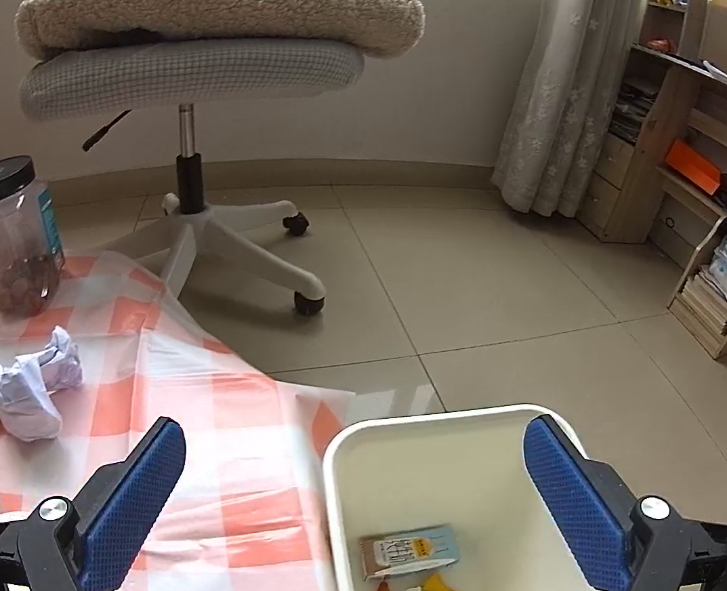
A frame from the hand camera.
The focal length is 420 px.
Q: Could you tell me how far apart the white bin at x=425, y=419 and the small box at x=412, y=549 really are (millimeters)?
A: 237 mm or so.
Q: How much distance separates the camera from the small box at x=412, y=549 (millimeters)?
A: It's about 443 mm away.
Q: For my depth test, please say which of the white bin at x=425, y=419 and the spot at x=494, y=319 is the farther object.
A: The spot at x=494, y=319, by depth.
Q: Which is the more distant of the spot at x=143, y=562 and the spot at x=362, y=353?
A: Probably the spot at x=362, y=353.
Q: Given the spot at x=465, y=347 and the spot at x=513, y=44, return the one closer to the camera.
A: The closer one is the spot at x=465, y=347.
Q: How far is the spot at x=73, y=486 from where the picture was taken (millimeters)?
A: It's roughly 232 mm from the lens.
